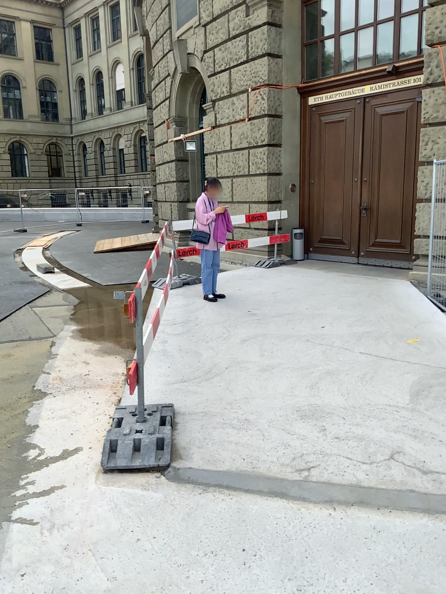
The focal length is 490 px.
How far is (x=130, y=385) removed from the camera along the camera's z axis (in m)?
3.12

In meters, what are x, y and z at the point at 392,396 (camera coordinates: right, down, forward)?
(1.27, 0.77, 3.72)

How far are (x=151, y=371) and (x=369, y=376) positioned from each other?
6.07ft

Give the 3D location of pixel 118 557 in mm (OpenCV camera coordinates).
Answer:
(-462, 1147, 2164)

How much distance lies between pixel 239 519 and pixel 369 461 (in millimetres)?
911

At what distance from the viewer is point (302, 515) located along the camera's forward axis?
8.10ft

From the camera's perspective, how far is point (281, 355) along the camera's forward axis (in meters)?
4.59

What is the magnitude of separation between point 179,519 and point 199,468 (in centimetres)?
44

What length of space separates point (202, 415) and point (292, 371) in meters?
1.07

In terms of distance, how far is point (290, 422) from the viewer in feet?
11.0

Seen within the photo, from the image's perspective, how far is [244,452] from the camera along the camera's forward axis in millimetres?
3004

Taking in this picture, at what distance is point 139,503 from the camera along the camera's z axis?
2.55m

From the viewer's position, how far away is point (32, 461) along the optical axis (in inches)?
117

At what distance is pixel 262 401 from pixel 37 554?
1902 millimetres

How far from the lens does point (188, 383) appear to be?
4047 millimetres

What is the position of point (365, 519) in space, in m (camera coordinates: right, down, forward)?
(0.70, 1.11, 2.44)

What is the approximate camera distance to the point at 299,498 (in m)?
2.59
